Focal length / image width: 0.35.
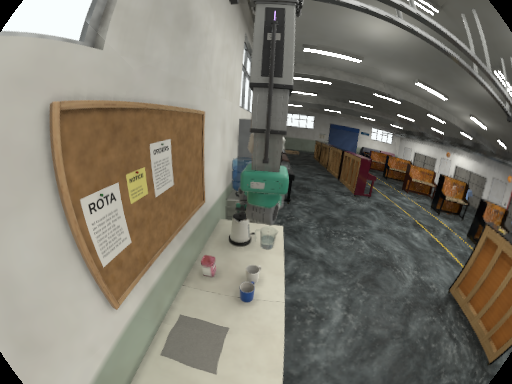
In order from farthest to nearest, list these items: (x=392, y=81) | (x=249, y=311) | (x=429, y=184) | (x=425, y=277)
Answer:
(x=429, y=184) > (x=392, y=81) > (x=425, y=277) > (x=249, y=311)

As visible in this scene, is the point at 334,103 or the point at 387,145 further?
the point at 387,145

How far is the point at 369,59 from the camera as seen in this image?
8.167 ft

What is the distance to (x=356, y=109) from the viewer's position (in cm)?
770.1

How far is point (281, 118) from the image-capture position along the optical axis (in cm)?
59.7

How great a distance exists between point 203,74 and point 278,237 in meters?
1.329

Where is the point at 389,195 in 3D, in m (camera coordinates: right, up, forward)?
(4.853, -0.127, 5.373)

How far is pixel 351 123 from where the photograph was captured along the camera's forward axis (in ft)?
41.363

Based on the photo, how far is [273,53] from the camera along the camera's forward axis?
0.481m

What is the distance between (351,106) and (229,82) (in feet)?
28.672

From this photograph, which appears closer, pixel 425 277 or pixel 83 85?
pixel 83 85

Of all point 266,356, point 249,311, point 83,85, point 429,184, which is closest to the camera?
point 83,85

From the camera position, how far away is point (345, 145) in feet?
43.487

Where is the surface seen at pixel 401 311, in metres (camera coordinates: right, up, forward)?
(1.753, -1.440, 1.344)

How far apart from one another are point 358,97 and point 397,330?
302.02 inches

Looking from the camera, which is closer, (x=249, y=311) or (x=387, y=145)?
(x=249, y=311)

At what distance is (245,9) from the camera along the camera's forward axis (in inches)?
56.06

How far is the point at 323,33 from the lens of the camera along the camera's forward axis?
2.036 meters

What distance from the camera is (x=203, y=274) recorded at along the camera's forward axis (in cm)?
101.0

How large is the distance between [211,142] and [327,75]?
13.603 ft

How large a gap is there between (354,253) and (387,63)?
12.400 feet

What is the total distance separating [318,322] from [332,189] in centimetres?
468.2

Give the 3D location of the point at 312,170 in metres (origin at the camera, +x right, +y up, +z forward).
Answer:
(2.549, 0.970, 7.896)
